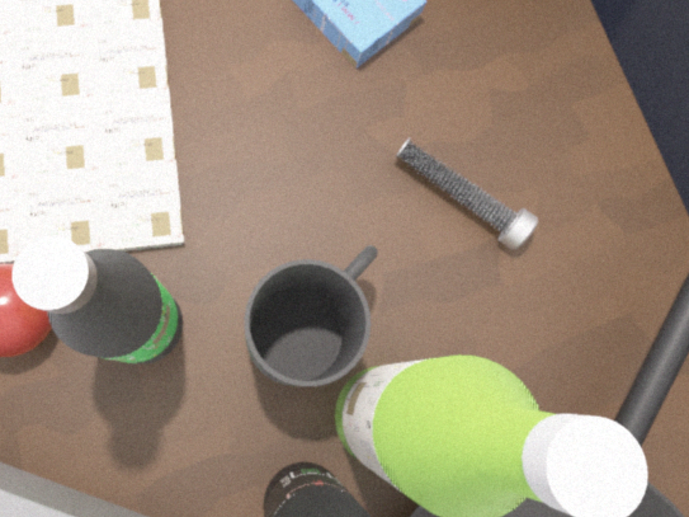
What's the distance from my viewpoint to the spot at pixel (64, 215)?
About 47.0 cm
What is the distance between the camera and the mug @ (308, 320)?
About 48.9 cm
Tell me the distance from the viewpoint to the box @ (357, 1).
About 52.0 cm
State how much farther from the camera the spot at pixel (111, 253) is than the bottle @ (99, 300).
About 5.1 cm
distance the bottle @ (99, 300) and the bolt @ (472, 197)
About 31.6 cm
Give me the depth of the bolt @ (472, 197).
About 50.8 cm
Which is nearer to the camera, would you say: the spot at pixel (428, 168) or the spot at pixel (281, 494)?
The spot at pixel (281, 494)
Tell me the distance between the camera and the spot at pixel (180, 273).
About 48.5 cm
